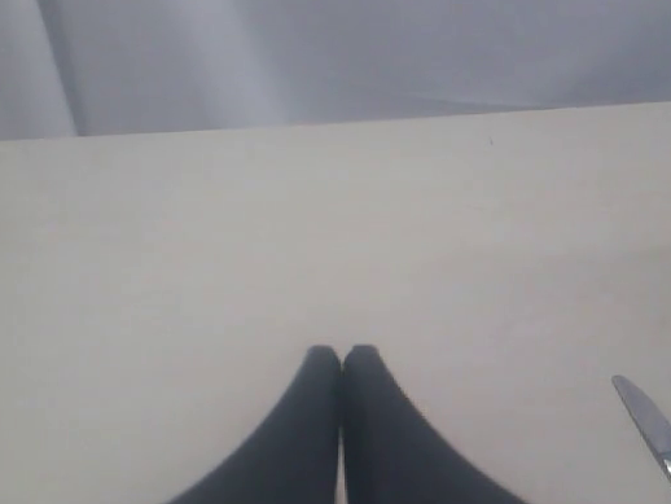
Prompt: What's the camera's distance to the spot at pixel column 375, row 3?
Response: 710 mm

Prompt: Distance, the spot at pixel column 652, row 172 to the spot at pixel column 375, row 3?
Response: 347 mm

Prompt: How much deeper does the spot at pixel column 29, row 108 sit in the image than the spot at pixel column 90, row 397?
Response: 378 mm

